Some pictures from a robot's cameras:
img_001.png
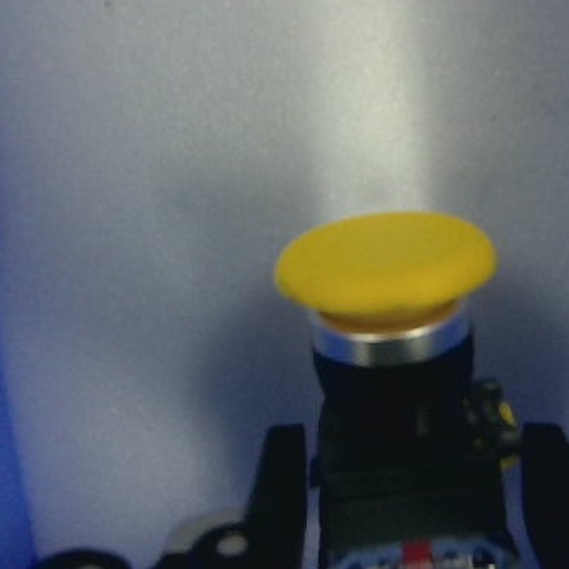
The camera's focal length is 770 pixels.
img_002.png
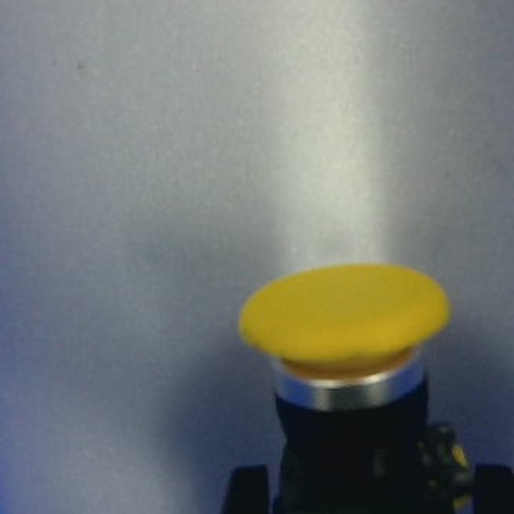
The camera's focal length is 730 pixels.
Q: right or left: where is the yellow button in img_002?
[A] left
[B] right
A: B
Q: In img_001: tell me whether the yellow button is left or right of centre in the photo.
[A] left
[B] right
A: B
